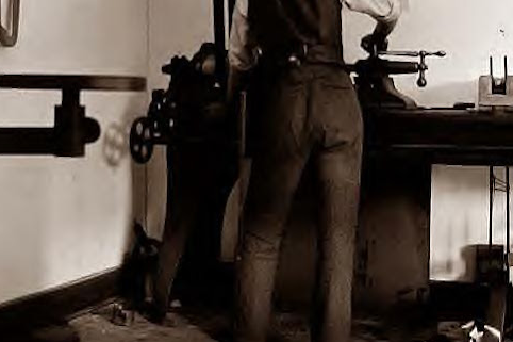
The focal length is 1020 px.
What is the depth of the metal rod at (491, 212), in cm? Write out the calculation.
Edge pixels: (492, 166), (490, 248)
Actual size ≈ 33.0 cm
Size in the image = √((492 − 490)² + (248 − 166)²) = 82 px
Depth = focal length × actual size / size in the image = 1020 × 33.0 / 82 = 410.5 cm
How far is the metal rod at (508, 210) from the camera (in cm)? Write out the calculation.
Edge pixels: (507, 167), (508, 255)
Actual size ≈ 35.1 cm
Size in the image = √((508 − 507)² + (255 − 167)²) = 88 px
Depth = focal length × actual size / size in the image = 1020 × 35.1 / 88 = 406.8 cm
